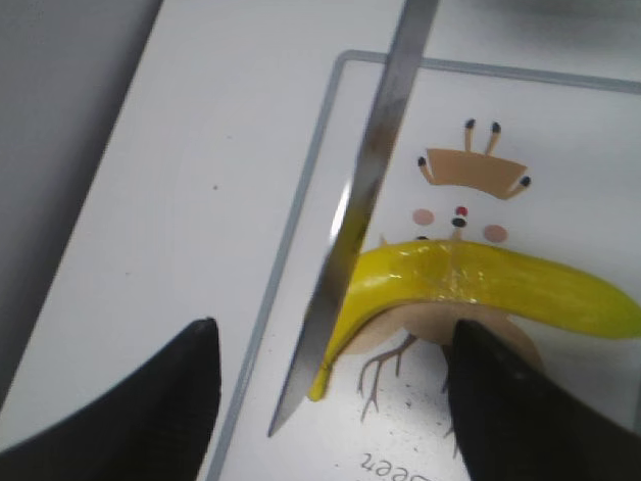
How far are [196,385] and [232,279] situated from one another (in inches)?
8.91

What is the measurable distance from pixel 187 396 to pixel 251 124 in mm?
271

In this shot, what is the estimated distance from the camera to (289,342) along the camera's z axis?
1.020ft

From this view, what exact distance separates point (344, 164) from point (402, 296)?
9.7 cm

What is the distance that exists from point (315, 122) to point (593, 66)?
17.2cm

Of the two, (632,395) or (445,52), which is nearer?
(632,395)

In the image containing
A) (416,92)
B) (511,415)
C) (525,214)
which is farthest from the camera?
(416,92)

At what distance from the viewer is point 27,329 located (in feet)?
1.248

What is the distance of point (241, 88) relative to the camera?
353 millimetres

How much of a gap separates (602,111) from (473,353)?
254mm

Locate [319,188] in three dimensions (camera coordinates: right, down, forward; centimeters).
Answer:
(0.0, -3.3, 32.0)

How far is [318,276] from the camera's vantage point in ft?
1.025

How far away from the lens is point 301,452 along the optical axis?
0.289 metres

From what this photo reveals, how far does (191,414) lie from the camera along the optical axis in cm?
10.1

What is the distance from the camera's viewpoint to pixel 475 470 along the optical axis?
10.4cm

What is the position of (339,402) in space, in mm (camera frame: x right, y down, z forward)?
(11, 93, 290)

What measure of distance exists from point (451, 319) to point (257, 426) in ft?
0.425

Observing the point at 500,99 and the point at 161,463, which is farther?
the point at 500,99

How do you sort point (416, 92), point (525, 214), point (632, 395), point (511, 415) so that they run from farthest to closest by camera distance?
point (416, 92), point (525, 214), point (632, 395), point (511, 415)

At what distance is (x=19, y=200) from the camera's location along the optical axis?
0.365 meters

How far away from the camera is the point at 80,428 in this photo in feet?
0.248

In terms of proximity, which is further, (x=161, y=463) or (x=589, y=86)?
(x=589, y=86)

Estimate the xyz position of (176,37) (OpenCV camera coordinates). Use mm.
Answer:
(-110, -154, 380)
